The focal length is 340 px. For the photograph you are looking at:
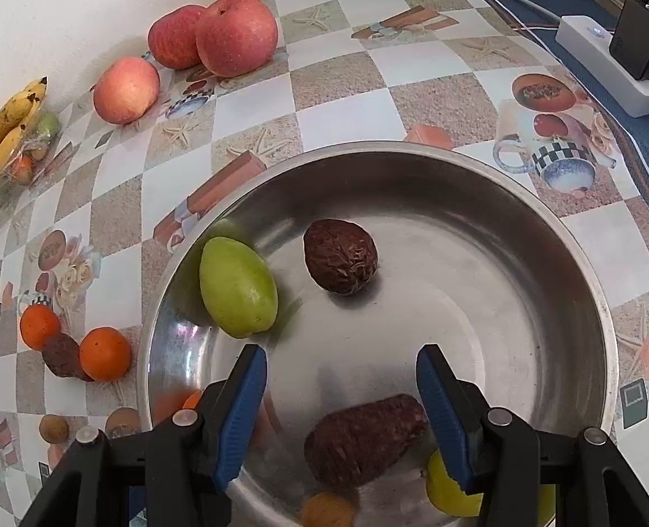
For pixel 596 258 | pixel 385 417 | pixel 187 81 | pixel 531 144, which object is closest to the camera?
pixel 385 417

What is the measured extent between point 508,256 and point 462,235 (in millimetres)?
27

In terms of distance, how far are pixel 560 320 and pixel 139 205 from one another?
0.28 metres

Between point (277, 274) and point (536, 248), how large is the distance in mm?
137

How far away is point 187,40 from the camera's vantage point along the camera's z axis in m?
0.27

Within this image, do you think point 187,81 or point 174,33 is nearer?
point 174,33

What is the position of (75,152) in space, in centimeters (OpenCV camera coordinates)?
(-29.1, -12.8, 30.4)

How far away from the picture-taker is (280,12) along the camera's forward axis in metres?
0.30

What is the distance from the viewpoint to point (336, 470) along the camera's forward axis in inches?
4.88

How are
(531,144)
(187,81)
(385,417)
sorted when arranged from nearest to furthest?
1. (385,417)
2. (531,144)
3. (187,81)

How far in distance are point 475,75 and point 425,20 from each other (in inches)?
4.36

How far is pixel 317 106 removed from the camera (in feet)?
0.72

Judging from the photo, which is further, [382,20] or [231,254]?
[382,20]

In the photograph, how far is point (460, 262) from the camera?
0.17 metres

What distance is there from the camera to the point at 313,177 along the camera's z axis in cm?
17.7

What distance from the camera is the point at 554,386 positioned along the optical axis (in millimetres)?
129

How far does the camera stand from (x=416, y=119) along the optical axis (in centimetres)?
19.9

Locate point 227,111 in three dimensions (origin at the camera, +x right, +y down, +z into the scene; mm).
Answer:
(-77, -120, 244)

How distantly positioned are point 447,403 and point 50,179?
0.44 m

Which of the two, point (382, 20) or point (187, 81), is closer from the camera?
point (382, 20)

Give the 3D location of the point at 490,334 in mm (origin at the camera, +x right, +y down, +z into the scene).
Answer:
(82, 35, 152)

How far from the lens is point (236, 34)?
224mm

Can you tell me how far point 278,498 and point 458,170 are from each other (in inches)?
7.52
